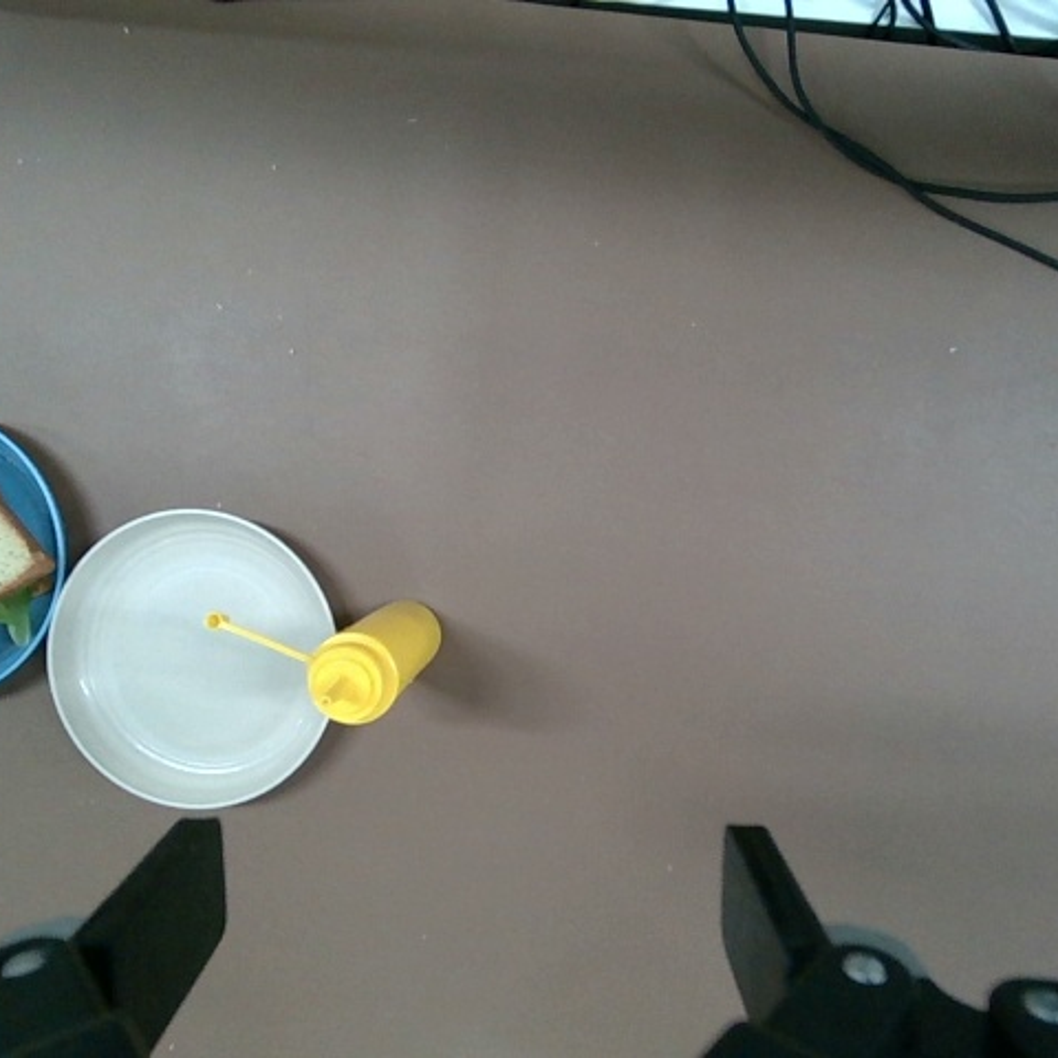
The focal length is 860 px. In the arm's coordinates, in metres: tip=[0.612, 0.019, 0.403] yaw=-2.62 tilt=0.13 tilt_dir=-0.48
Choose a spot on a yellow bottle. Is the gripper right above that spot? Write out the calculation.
Yellow bottle: pixel (373, 664)
Where the gripper would land: (557, 620)
Gap right in the picture ~ -0.087 m
Gap up in the picture ~ -0.007 m
Picture right, in the arm's axes = (cos(yaw), sin(yaw)) = (cos(-2.62), sin(-2.62)) = (-0.867, -0.498)
Picture up, in the arm's axes = (-sin(yaw), cos(yaw)) = (0.498, -0.867)
Move = gap right * picture right + gap up * picture up = -0.087 * (-0.867, -0.498) + (-0.007) * (0.498, -0.867) = (0.072, 0.049) m
New position = tip + move = (0.612, 0.019) + (0.072, 0.049) = (0.684, 0.068) m
Distance to move = sqrt(0.072**2 + 0.049**2) = 0.087 m
Lined up (within 0.02 m)? 0.087 >= 0.02, so no
